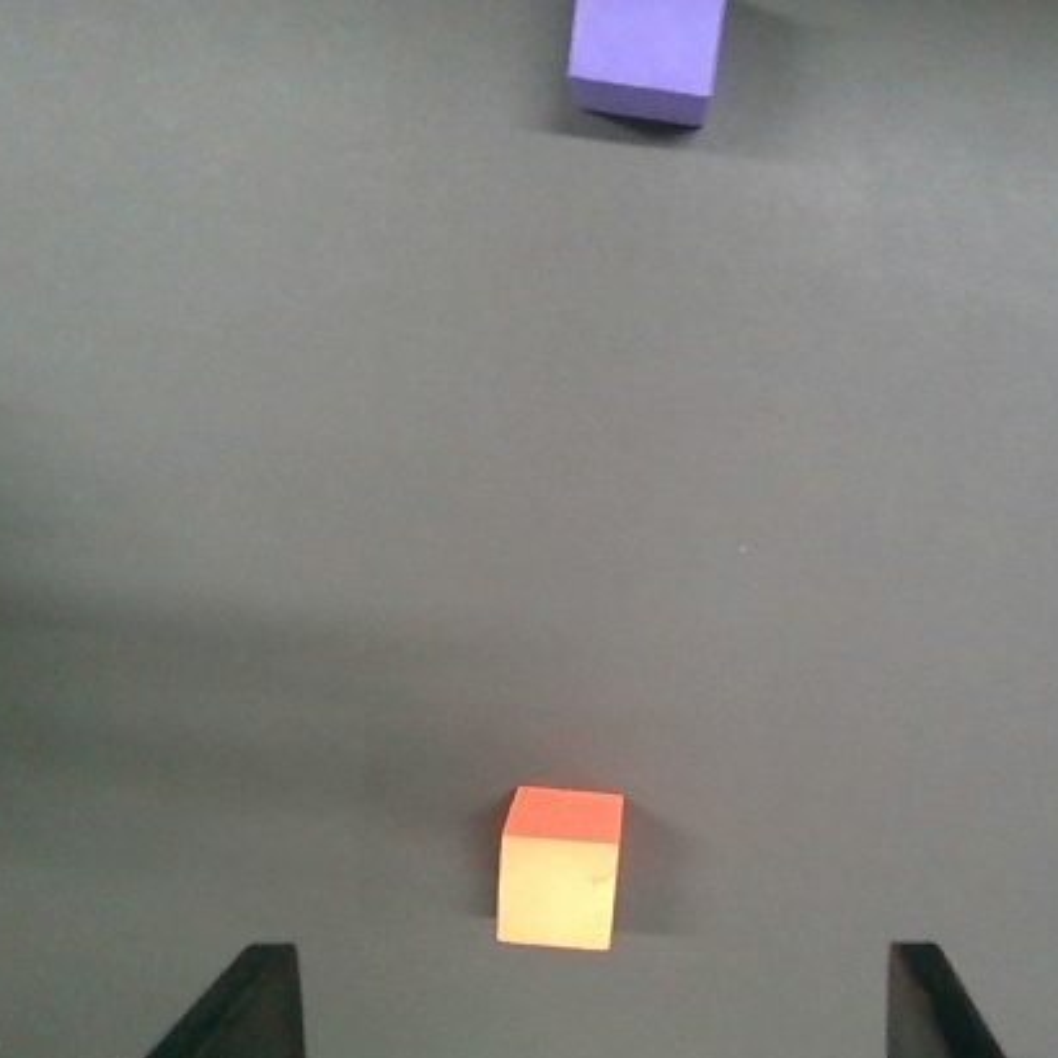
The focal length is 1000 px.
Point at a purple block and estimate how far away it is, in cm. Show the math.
Position in the image: (647, 60)
Opposite edges: (571, 51), (718, 65)
Apparent size = sqrt((718 - 571)^2 + (65 - 51)^2) = 148 px
Real size: about 6.2 cm
Depth = focal length * real size / apparent size = 1000 * 6.2 / 148 = 41.9 cm
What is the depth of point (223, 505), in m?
0.528
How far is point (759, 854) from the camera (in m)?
0.573
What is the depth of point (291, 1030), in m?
0.149
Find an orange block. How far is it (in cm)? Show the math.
Position in the image: (562, 867)
Opposite edges: (550, 948), (565, 791)
Apparent size = sqrt((565 - 550)^2 + (948 - 791)^2) = 158 px
Real size: about 8.3 cm
Depth = focal length * real size / apparent size = 1000 * 8.3 / 158 = 52.5 cm
